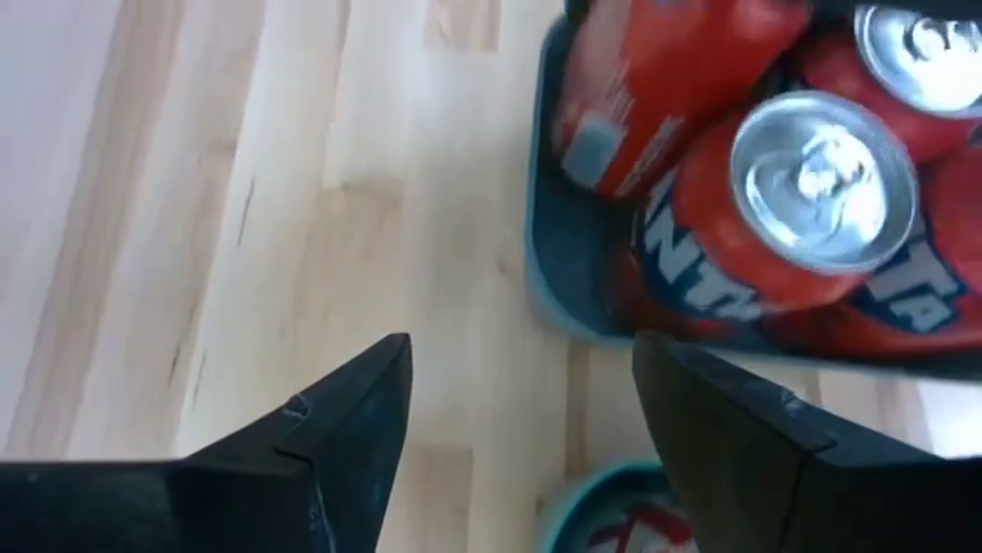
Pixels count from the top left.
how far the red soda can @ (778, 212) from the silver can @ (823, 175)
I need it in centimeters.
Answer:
Around 1.9 centimeters.
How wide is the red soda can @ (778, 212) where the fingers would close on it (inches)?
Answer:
I'd say 2.3 inches.
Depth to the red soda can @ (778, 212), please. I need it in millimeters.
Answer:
Approximately 135 millimeters.
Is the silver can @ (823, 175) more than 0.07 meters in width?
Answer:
No.
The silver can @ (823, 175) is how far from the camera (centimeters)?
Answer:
Around 13.8 centimeters.
